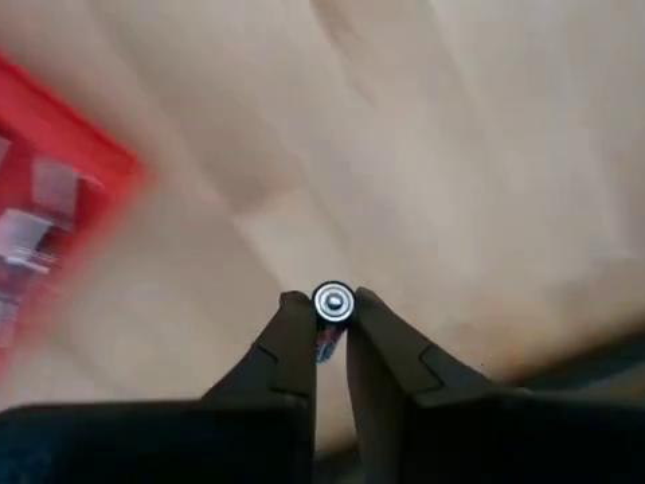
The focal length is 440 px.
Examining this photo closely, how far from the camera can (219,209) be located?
246 millimetres

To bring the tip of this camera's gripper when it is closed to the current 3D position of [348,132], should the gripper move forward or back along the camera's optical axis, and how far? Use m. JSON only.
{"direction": "forward", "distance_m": 0.122}

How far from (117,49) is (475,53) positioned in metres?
0.175

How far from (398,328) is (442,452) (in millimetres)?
33

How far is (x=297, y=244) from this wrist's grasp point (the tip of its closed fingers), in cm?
15.0

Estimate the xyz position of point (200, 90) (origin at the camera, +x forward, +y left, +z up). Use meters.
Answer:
(0.218, 0.062, 0.077)

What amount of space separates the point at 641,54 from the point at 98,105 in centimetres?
27.1

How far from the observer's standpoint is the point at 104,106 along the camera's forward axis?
21.8cm

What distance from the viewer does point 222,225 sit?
0.250 m

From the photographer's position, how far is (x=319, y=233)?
255 mm

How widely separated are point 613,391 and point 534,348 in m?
0.055

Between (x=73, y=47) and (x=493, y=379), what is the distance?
322 millimetres

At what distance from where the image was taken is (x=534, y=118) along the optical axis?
234 mm

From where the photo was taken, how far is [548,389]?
0.292 metres

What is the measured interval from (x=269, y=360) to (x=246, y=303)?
20.9 centimetres

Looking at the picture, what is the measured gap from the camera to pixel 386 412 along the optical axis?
7.2cm

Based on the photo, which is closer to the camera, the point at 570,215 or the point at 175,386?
the point at 570,215

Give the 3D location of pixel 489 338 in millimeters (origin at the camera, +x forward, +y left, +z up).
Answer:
(293, -107, -62)

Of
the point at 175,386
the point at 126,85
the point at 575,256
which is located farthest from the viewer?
the point at 175,386

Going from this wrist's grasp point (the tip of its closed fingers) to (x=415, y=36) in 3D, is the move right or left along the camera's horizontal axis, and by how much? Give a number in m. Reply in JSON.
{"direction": "right", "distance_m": 0.043}

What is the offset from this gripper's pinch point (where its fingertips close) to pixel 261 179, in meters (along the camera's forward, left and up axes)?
(0.130, 0.035, 0.053)

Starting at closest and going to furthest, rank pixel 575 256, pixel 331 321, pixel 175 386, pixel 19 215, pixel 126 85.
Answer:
pixel 331 321 → pixel 126 85 → pixel 19 215 → pixel 575 256 → pixel 175 386

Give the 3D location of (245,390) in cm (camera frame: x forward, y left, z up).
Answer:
(6.0, 1.1, -2.1)

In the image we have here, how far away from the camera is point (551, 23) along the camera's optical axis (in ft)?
0.706

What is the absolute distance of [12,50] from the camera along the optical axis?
20.3 centimetres

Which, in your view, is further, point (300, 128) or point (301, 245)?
point (301, 245)

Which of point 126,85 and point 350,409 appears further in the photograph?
point 350,409
